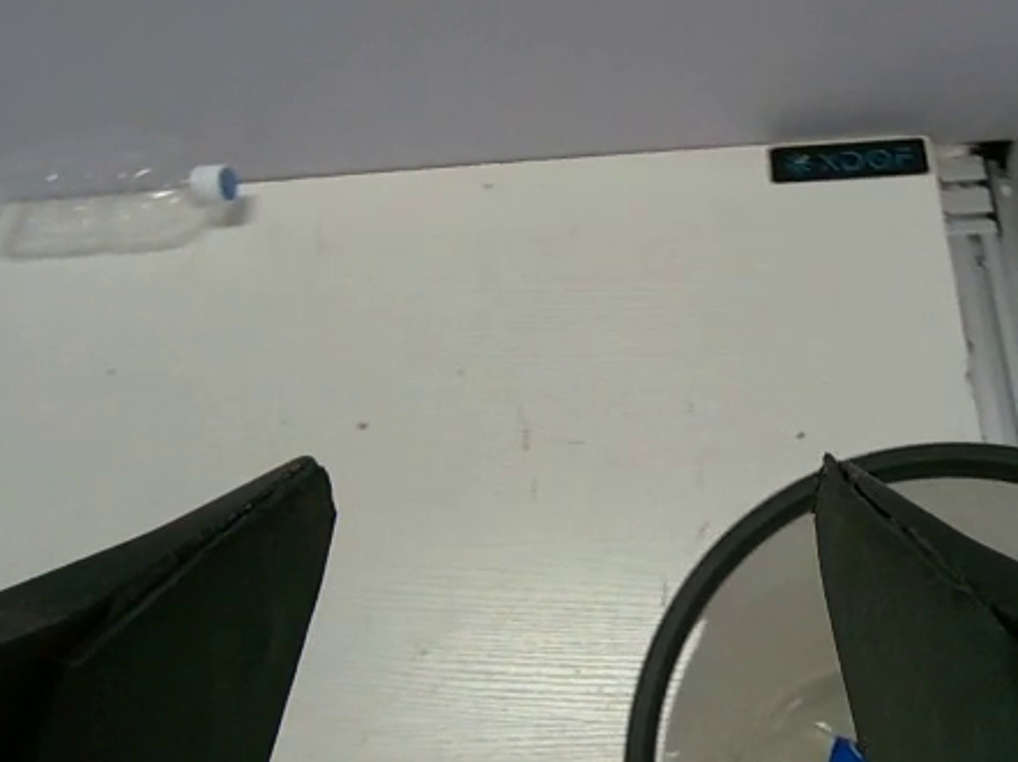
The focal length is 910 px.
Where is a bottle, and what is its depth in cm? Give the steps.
Pixel: (90, 194)
Opposite edges: (94, 138), (101, 252)
Apparent size = √((101 − 94)² + (252 − 138)²) = 114 px
Physical size ≈ 8.8 cm
Depth = focal length × physical size / apparent size = 910 × 8.8 / 114 = 70.2 cm
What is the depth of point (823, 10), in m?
0.557
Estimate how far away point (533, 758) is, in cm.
48.6
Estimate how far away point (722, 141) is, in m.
0.659
